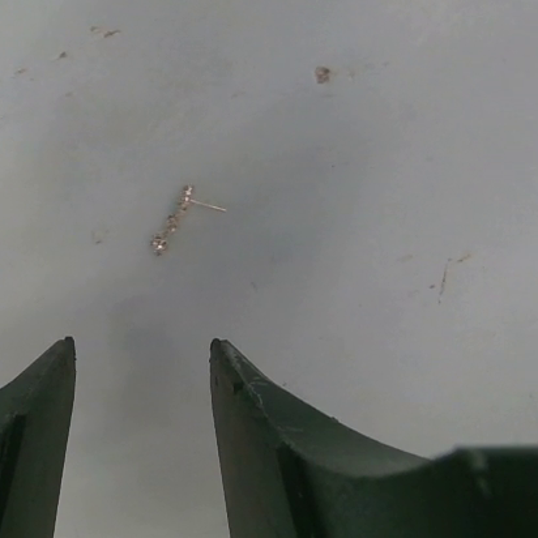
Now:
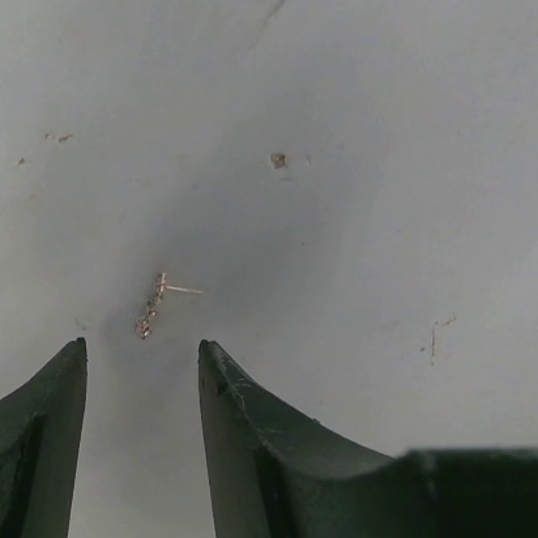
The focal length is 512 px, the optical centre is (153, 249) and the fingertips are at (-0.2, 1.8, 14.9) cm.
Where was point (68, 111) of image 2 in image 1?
[119, 3]
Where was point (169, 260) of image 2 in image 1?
[197, 172]
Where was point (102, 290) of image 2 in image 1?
[125, 201]
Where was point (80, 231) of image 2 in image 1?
[111, 135]
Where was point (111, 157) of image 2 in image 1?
[155, 57]
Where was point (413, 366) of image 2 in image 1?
[420, 304]
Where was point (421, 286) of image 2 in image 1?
[442, 219]
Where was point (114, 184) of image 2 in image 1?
[153, 87]
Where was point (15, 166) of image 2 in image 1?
[55, 60]
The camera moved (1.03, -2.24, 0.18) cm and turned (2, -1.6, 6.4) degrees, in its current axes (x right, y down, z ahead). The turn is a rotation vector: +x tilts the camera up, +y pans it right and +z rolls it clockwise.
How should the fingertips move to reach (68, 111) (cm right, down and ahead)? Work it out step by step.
Same point in image 1: (119, 3)
Lens distortion: small
With the camera's turn undone = (119, 3) rotated by (-2, 1.6, -6.4) degrees = (108, 30)
Disparity in y = 30 - 111 = -81 px
Pixels from centre = 30 - 249 = -219 px
Depth = (focal length × move down - pixels from centre × move ahead) / disparity = (512 × (-2.24) - (-219) × 0.18) / (-81) = (-1146.88 - (-39.42)) / (-81) = -1107.46 / (-81) = 13.7 cm
Right of the camera = (x - centre x) × depth / focal length = (68 - 153) × 13.7 / 512 = -2.3 cm
Down from the camera = (y - centre y) × depth / focal length = (111 - 249) × 13.7 / 512 = -3.7 cm
From the fingertips = (right, down, depth) - fingertips = (-2.3, -3.7, 13.7) - (-0.2, 1.8, 14.9) = (-2.1, -5.5, -1.2) cm
Between the fingers? no
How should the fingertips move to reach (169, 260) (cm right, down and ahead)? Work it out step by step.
Same point in image 1: (197, 172)
Lens distortion: small
With the camera's turn undone = (197, 172) rotated by (-2, 1.6, -6.4) degrees = (203, 185)
Disparity in y = 185 - 260 = -75 px
Pixels from centre = 185 - 249 = -64 px
Depth = (focal length × move down - pixels from centre × move ahead) / disparity = (512 × (-2.24) - (-64) × 0.18) / (-75) = (-1146.88 - (-11.52)) / (-75) = -1135.36 / (-75) = 15.1 cm
Right of the camera = (x - centre x) × depth / focal length = (169 - 153) × 15.1 / 512 = 0.5 cm
Down from the camera = (y - centre y) × depth / focal length = (260 - 249) × 15.1 / 512 = 0.3 cm
From the fingertips = (right, down, depth) - fingertips = (0.5, 0.3, 15.1) - (-0.2, 1.8, 14.9) = (0.7, -1.5, 0.2) cm
Between the fingers? maybe
